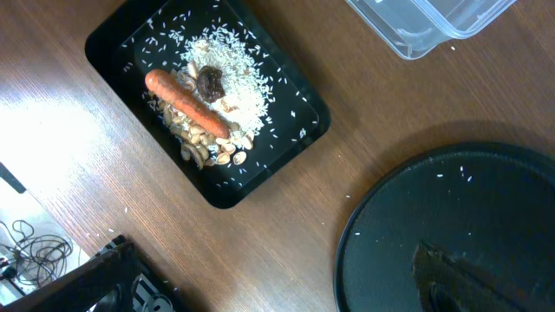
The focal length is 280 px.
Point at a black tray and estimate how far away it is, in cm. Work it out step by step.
Position in the image: (114, 44)
Edges: (149, 131), (266, 33)
Size in pixels = √((266 − 149)² + (131 − 33)²) = 153 px
Actual size ≈ 19.4 cm
Depth = focal length × actual size ÷ size in pixels = 280 × 19.4 ÷ 153 = 35.5 cm
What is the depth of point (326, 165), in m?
0.380
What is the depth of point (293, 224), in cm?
39.0
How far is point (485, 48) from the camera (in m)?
0.359
